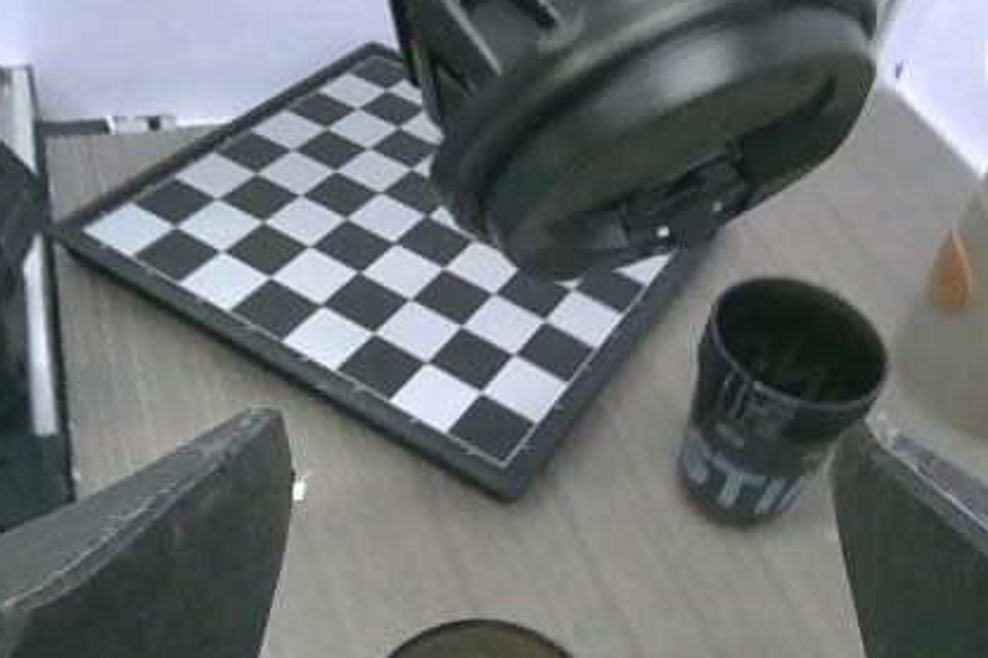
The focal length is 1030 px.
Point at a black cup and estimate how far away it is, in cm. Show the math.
Pixel: (790, 351)
Edge pixels: (734, 523), (818, 289)
Apparent span = sqrt((818 - 734)^2 + (523 - 289)^2) = 249 px
Physical span ≈ 12.8 cm
Depth = focal length * physical span / apparent span = 1030 * 12.8 / 249 = 52.9 cm
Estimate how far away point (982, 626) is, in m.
0.10
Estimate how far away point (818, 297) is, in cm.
52.1
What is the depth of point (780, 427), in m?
0.47
